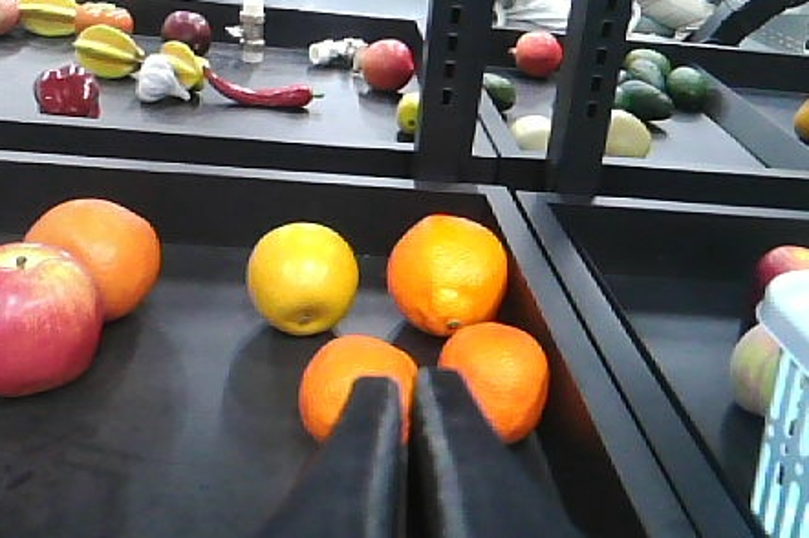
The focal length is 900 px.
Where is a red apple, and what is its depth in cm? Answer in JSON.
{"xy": [22, 308], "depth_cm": 54.6}
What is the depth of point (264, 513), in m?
0.51
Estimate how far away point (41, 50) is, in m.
1.39
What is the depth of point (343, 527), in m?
0.08
